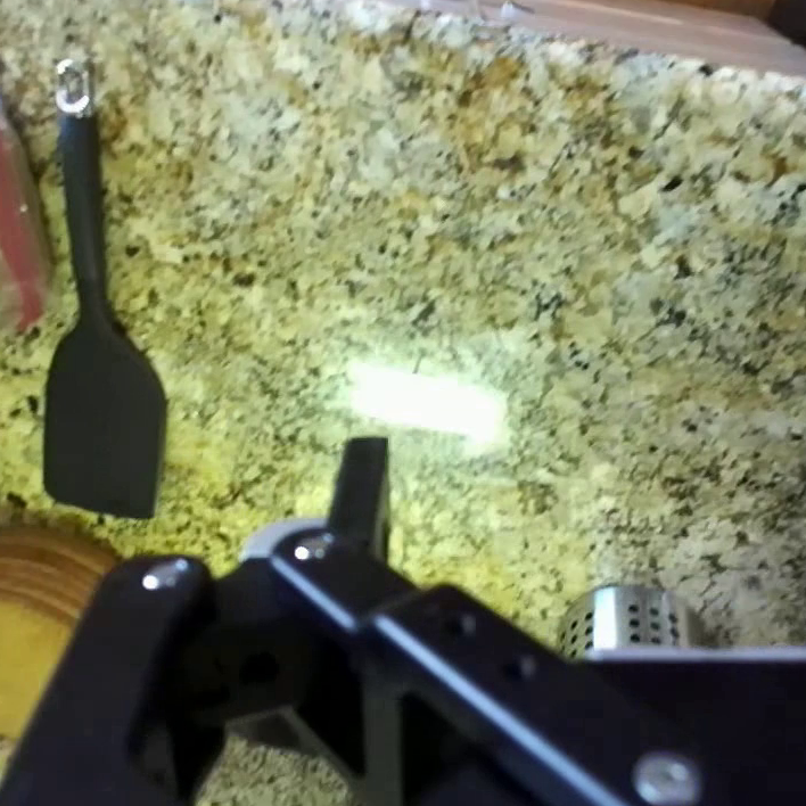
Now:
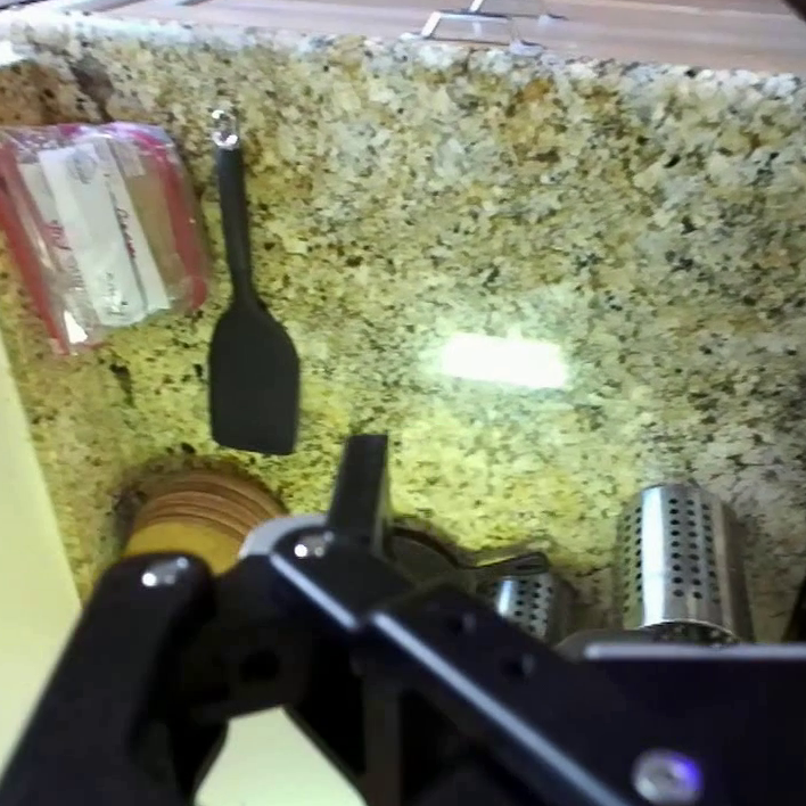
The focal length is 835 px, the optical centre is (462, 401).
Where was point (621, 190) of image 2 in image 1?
[601, 216]
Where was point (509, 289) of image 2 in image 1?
[446, 332]
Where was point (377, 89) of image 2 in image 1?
[286, 53]
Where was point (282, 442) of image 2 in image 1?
[140, 501]
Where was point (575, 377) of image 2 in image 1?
[522, 447]
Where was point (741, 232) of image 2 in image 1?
[750, 282]
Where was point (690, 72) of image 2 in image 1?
[705, 68]
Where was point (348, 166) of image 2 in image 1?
[242, 154]
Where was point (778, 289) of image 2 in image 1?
[788, 358]
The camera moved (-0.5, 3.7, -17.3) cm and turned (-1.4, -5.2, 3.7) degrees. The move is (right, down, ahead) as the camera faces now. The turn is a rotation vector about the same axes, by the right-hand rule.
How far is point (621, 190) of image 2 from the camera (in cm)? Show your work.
Match in image 1: (601, 216)
Lens distortion: small
Corrected for the turn = (601, 216) rotated by (1.4, 5.2, -3.7) degrees = (668, 179)
Shift in x = 668 - 621 = 47 px
Pixels from centre = 668 - 462 = 206 px
Depth = (focal length · move right - pixels from centre · move ahead) / shift = (835 · (-0.5) - 206 · (-17.3)) / 47 = (-417.5 - (-3563.8)) / 47 = 3146.3 / 47 = 66.9 cm
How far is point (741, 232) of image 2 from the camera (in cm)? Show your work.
Match in image 1: (750, 282)
Lens distortion: small
Corrected for the turn = (750, 282) rotated by (1.4, 5.2, -3.7) degrees = (830, 235)
Shift in x = 830 - 741 = 89 px
Pixels from centre = 830 - 462 = 368 px
Depth = (focal length · move right - pixels from centre · move ahead) / shift = (835 · (-0.5) - 368 · (-17.3)) / 89 = (-417.5 - (-6366.4)) / 89 = 5948.9 / 89 = 66.8 cm
